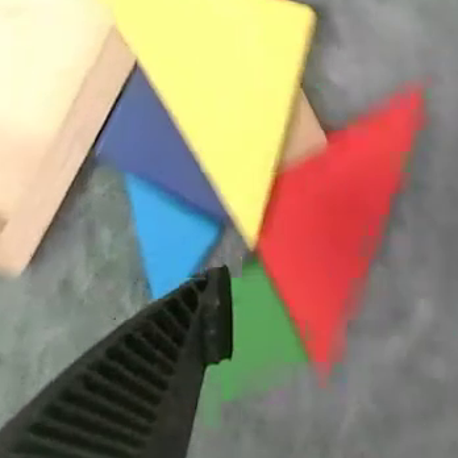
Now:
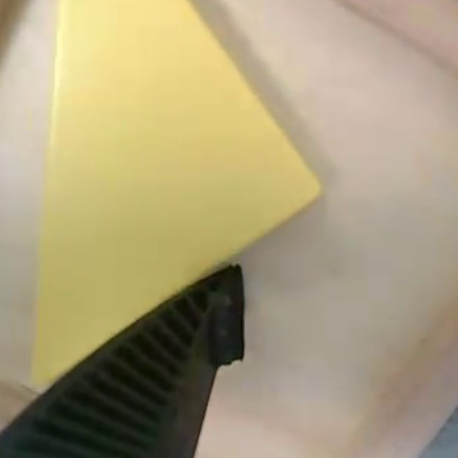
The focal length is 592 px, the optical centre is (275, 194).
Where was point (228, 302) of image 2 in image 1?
on the gripper
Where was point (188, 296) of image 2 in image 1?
on the gripper
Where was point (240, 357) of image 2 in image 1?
on the gripper
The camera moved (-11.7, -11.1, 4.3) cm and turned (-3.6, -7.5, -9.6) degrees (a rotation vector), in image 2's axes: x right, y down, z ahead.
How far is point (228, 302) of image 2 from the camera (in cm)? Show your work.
In image 1: it moves with the camera, so can't triangulate
Depth ≈ 10.8 cm
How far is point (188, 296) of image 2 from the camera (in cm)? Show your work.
In image 1: it moves with the camera, so can't triangulate
Depth ≈ 10.6 cm
